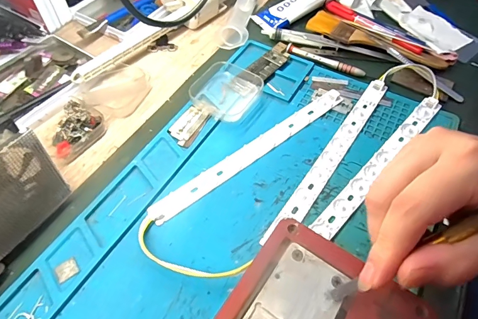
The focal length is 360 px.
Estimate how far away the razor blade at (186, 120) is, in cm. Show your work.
Edges: (200, 111), (173, 138)
Real size ≈ 3.8 cm
Size in the image = √((200 - 173)² + (138 - 111)²) = 38 px
Depth = focal length × real size / size in the image = 360 × 3.8 / 38 = 36.0 cm
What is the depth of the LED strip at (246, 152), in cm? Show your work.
Edges: (149, 219), (339, 96)
Real size ≈ 21.0 cm
Size in the image = √((339 - 149)² + (219 - 96)²) = 226 px
Depth = focal length × real size / size in the image = 360 × 21.0 / 226 = 33.5 cm
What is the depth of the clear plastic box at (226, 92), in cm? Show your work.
Edges: (200, 76), (252, 105)
Real size ≈ 6.2 cm
Size in the image = √((252 - 200)² + (105 - 76)²) = 60 px
Depth = focal length × real size / size in the image = 360 × 6.2 / 60 = 37.2 cm
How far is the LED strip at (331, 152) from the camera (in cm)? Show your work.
Edges: (378, 79), (263, 244)
Real size ≈ 18.5 cm
Size in the image = √((378 - 263)² + (244 - 79)²) = 201 px
Depth = focal length × real size / size in the image = 360 × 18.5 / 201 = 33.1 cm
